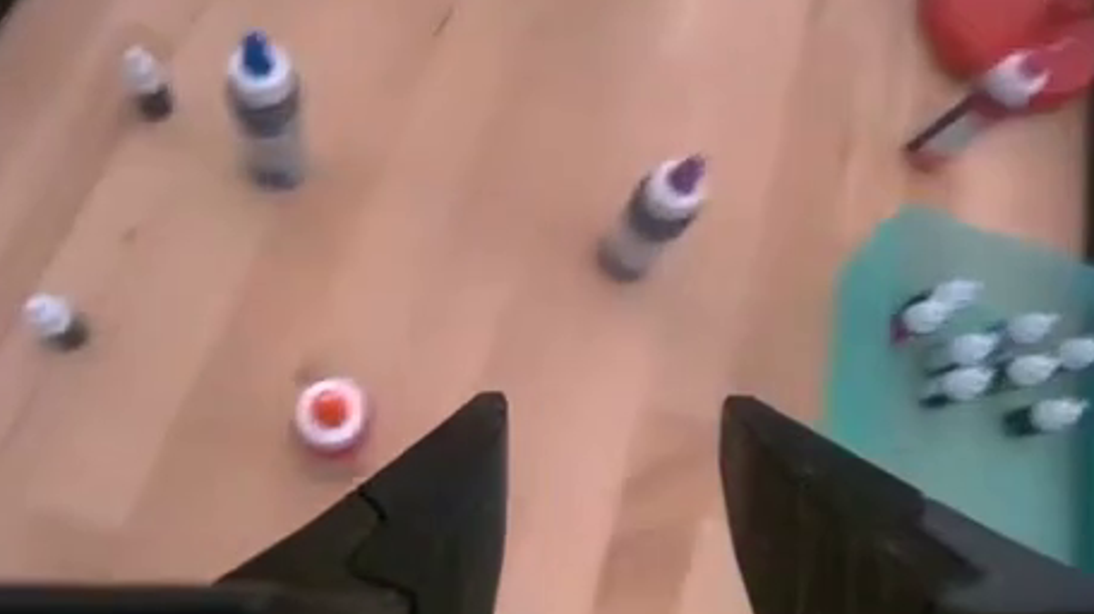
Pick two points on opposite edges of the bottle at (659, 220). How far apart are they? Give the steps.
Physical span ≈ 3.3 cm
Opposite edges: (631, 195), (678, 236)
Span in the image = √((678 - 631)² + (236 - 195)²) = 62 px
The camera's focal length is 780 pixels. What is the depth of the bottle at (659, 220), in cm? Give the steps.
Depth = focal length × physical span / span in the image = 780 × 3.3 / 62 = 41.5 cm
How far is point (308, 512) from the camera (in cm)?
39.7
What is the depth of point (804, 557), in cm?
7.9
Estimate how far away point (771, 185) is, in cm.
52.1
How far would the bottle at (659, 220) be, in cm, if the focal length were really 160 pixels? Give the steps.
Depth = focal length × physical span / span in the image = 160 × 3.3 / 62 = 8.5 cm
